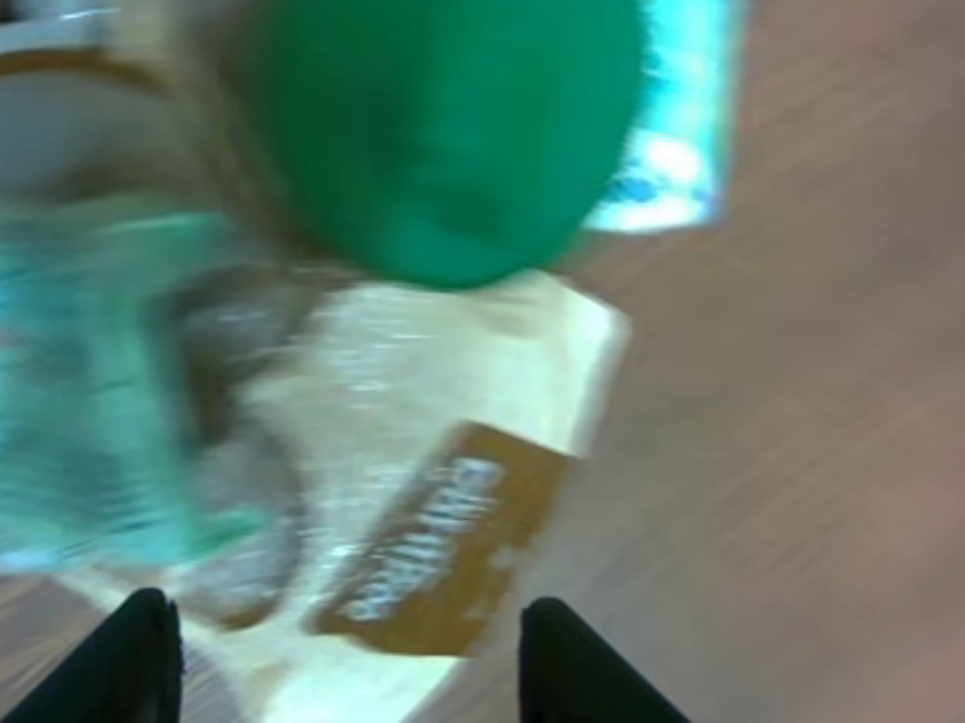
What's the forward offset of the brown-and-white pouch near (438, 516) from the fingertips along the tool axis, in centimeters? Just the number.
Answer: 9.4
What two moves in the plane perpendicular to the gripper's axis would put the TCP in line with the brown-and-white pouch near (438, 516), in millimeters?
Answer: 16 to the right, then 53 down
